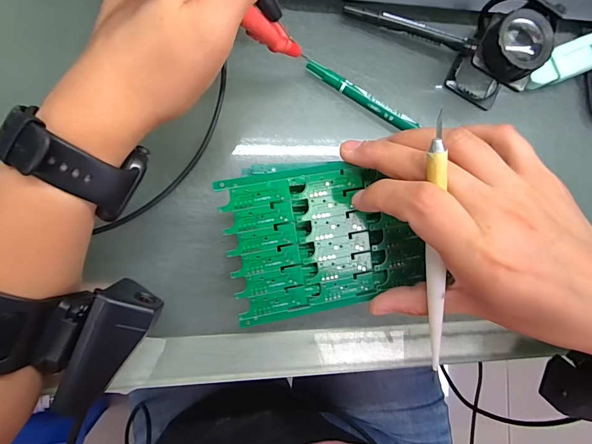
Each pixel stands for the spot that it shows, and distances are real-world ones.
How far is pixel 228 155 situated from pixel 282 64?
0.07 m

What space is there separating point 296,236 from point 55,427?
873mm

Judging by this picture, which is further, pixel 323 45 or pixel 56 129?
pixel 323 45

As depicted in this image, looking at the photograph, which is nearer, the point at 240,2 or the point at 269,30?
the point at 240,2

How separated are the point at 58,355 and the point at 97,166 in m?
0.10

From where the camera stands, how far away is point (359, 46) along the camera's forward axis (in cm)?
26.7

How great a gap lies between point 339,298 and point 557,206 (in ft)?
0.41

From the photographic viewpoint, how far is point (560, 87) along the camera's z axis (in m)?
0.28

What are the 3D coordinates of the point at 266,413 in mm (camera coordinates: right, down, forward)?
(-30, 197, 374)

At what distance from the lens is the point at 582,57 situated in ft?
0.90

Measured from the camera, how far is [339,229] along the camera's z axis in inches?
8.65

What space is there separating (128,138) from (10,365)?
0.380 ft

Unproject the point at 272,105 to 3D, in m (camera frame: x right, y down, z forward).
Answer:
(-0.016, -0.080, 0.253)

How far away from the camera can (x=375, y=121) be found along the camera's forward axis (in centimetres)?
26.2

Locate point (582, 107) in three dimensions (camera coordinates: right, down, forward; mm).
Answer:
(226, -90, 289)

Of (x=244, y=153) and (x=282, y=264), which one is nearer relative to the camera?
(x=282, y=264)

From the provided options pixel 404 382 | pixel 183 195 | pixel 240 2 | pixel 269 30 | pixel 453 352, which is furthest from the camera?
pixel 404 382

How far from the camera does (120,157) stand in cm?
17.7

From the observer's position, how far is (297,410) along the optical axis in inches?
15.47

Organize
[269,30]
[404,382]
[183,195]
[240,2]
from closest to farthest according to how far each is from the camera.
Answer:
[240,2], [269,30], [183,195], [404,382]

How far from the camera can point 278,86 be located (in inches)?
10.06

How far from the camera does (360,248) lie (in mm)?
224

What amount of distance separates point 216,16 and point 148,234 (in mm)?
137
